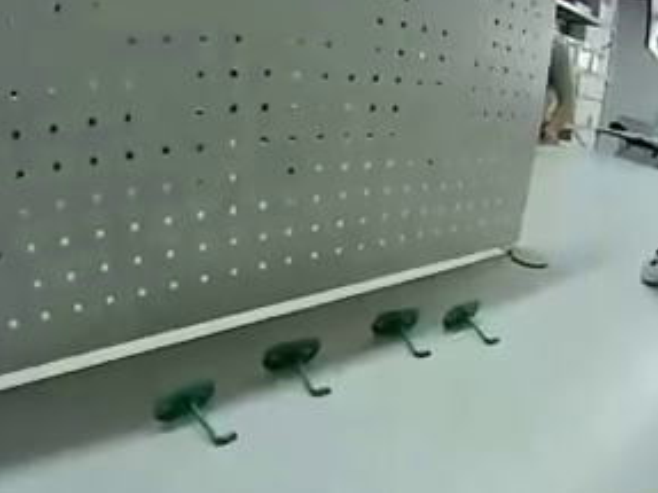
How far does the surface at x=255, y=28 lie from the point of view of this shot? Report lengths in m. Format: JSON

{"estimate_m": 0.327}

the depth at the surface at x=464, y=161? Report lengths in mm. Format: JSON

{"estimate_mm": 500}

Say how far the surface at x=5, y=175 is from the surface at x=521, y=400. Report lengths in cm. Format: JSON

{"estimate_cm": 39.1}

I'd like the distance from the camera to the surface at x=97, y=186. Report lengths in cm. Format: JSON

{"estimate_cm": 30.3}

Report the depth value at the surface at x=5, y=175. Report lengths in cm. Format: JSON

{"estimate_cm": 26.2}

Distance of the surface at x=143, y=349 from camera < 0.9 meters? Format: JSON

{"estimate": true}

